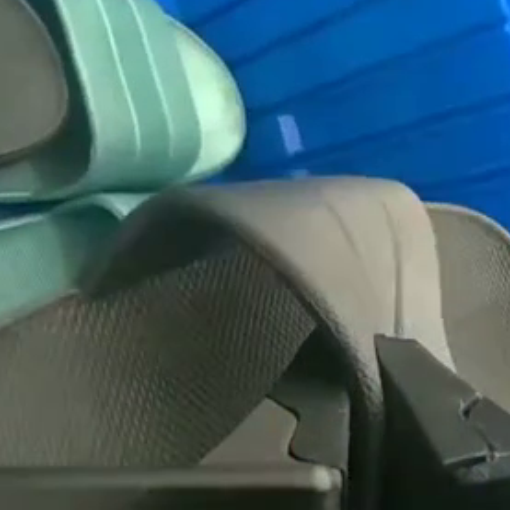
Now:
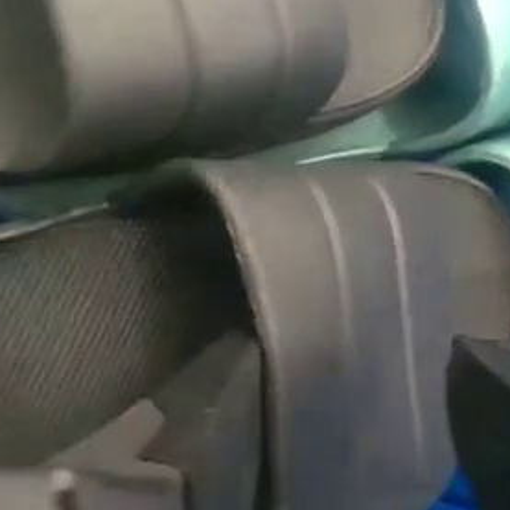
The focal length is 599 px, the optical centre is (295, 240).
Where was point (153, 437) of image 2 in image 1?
on the gripper
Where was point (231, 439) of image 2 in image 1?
on the gripper
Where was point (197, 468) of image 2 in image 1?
on the gripper
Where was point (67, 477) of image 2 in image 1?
on the gripper
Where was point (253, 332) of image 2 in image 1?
on the gripper
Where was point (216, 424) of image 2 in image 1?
on the gripper
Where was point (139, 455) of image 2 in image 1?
on the gripper
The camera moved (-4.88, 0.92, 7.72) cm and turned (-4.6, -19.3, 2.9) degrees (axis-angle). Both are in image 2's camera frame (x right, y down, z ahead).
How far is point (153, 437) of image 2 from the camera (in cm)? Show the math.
Match in image 1: it moves with the camera, so can't triangulate
Estimated depth ≈ 6.3 cm
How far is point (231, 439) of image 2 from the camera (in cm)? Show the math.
Match in image 1: it moves with the camera, so can't triangulate
Estimated depth ≈ 7.5 cm
